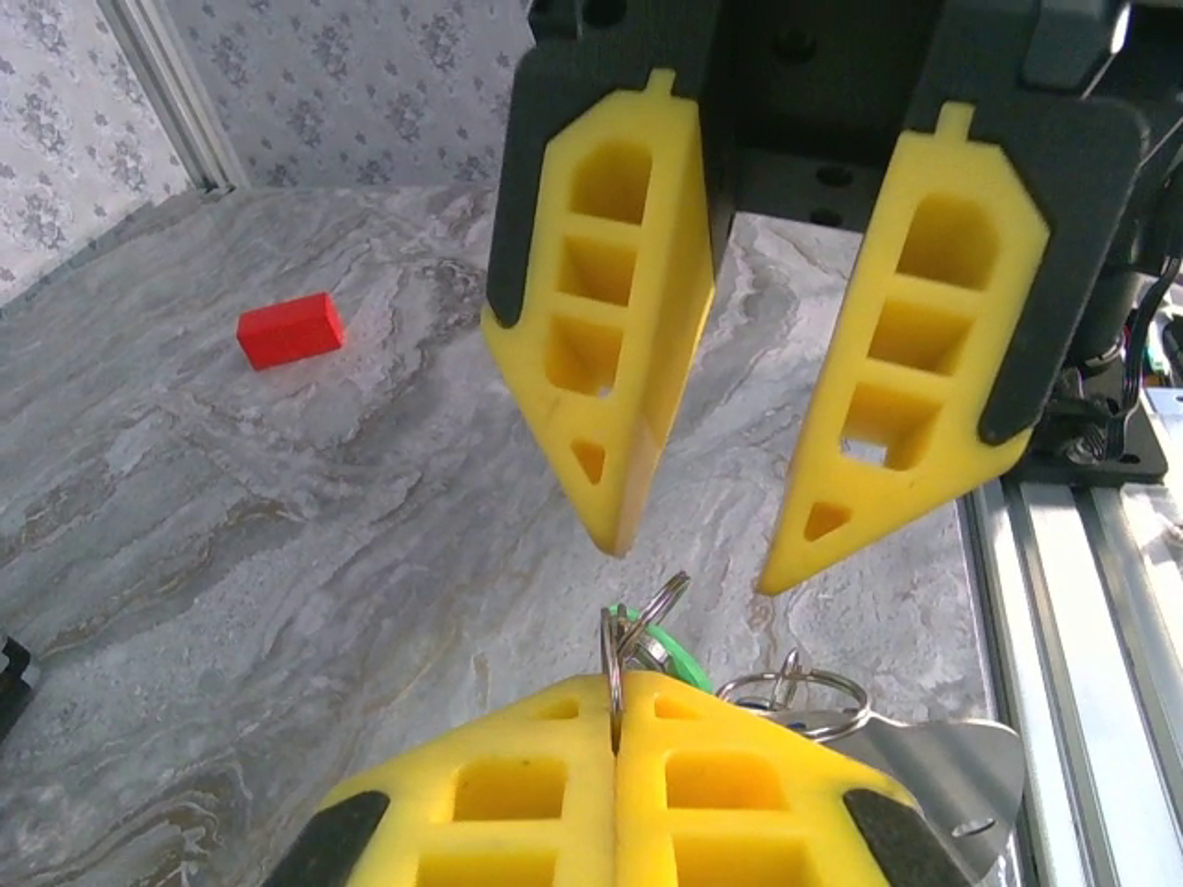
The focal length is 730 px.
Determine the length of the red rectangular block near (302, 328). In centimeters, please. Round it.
Approximately 6cm.
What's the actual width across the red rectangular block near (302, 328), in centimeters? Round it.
Approximately 4cm.
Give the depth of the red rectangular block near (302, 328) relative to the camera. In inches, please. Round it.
Approximately 19in.
